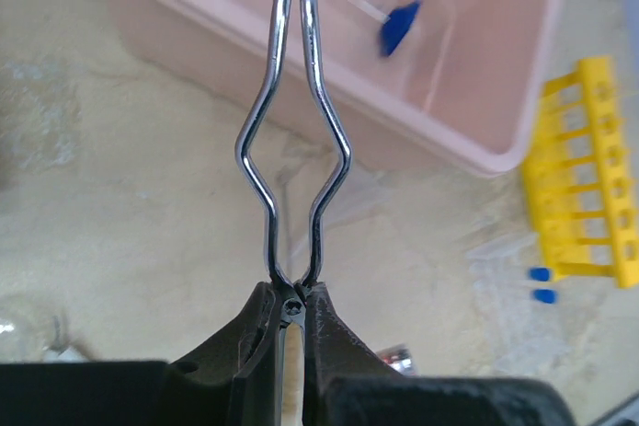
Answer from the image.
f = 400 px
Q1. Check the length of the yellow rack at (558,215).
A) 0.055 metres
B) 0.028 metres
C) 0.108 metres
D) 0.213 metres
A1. D)

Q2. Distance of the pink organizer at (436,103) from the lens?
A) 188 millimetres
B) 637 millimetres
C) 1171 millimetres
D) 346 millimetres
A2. D)

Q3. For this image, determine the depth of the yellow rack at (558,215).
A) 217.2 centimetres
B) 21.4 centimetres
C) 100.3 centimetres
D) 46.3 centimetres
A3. D)

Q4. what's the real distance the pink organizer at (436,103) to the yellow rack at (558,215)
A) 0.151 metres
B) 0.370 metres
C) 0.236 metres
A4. C)

